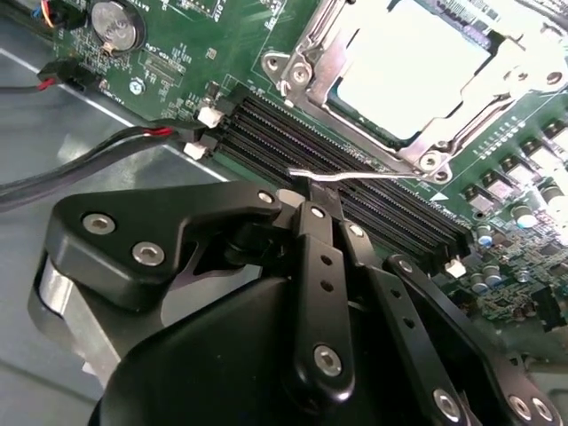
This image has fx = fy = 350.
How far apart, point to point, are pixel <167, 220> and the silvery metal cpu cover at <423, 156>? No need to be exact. Just about 118 millimeters.
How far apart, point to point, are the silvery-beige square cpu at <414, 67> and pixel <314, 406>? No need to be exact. Just about 122 millimeters.
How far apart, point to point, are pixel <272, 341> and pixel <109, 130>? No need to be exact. Just about 146 millimeters.
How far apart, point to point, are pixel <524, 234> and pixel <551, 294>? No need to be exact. Just about 45 millimeters.
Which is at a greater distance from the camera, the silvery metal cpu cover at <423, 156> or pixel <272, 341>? Probably the silvery metal cpu cover at <423, 156>.
